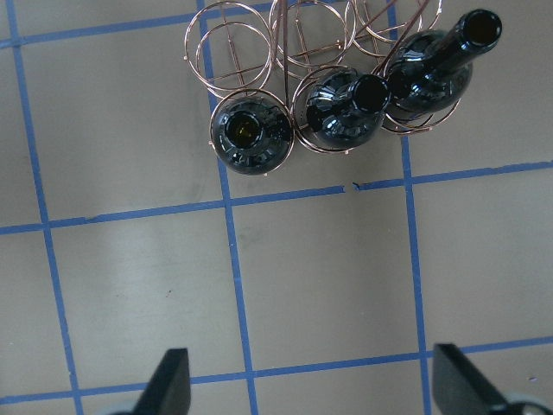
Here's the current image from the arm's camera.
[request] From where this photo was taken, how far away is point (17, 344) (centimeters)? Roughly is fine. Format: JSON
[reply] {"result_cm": 55}
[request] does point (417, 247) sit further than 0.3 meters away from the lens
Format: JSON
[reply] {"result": true}
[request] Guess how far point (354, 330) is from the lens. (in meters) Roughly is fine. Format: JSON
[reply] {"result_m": 0.55}
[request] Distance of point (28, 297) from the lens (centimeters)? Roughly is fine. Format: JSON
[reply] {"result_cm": 55}
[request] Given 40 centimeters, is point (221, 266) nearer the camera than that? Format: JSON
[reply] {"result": false}
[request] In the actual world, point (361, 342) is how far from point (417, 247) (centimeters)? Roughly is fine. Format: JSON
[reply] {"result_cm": 15}
